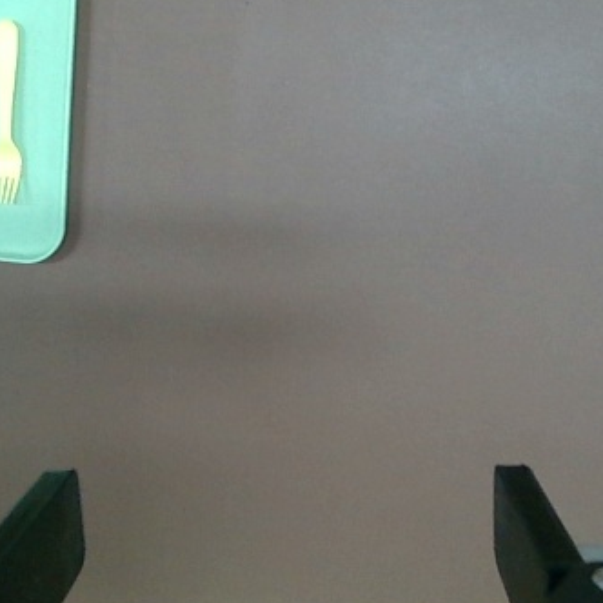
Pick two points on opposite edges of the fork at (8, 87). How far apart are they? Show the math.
Actual size ≈ 16.0 cm
Edges: (8, 20), (8, 204)
Size in the image = 204 - 20 = 184 px
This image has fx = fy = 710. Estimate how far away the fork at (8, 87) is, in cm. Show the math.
Depth = focal length · actual size / size in the image = 710 · 16.0 / 184 = 61.7 cm
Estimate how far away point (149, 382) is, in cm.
64.6
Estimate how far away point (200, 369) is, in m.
0.64
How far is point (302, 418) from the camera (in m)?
0.65
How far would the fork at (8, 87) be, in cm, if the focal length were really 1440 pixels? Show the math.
Depth = focal length · actual size / size in the image = 1440 · 16.0 / 184 = 125.2 cm
